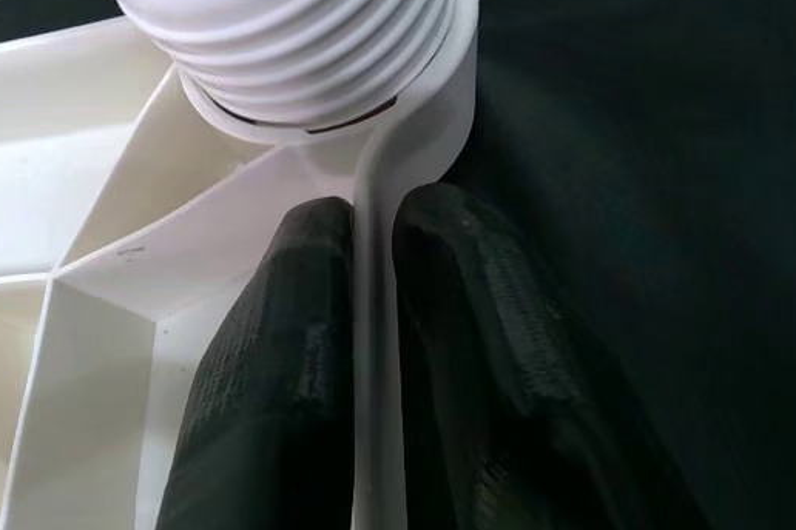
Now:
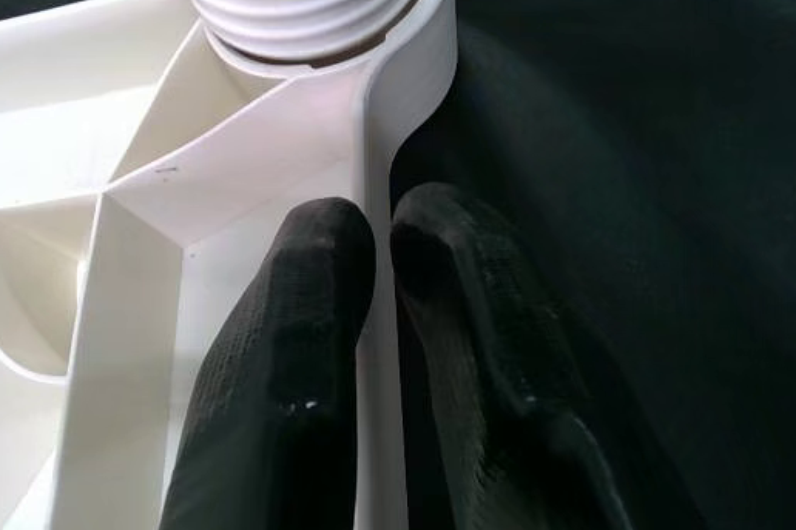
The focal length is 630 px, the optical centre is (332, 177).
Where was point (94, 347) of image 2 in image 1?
[36, 462]
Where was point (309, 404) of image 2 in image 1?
on the gripper
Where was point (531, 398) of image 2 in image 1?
on the gripper
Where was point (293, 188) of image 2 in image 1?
hidden
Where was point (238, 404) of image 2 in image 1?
on the gripper
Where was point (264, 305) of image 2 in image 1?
on the gripper
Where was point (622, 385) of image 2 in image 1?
on the gripper
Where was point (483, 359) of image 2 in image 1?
on the gripper
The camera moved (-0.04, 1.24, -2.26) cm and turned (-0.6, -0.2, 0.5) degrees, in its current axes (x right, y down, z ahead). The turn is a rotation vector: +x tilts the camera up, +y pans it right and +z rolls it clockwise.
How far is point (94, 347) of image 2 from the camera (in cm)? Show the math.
Match in image 1: (36, 462)
Lens distortion: small
Corrected for the turn = (36, 462) rotated by (0.6, 0.2, -0.5) degrees = (43, 456)
Parallax in y = 456 - 347 = 109 px
Pixels from centre = 456 - 177 = 279 px
Depth = (focal length * move down - pixels from centre * move ahead) / parallax = (630 * 1.24 - 279 * (-2.26)) / 109 = (781.2 - (-630.54)) / 109 = 1411.74 / 109 = 13.0 cm
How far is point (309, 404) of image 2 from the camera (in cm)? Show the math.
Match in image 1: it moves with the camera, so can't triangulate
Depth: about 5.6 cm
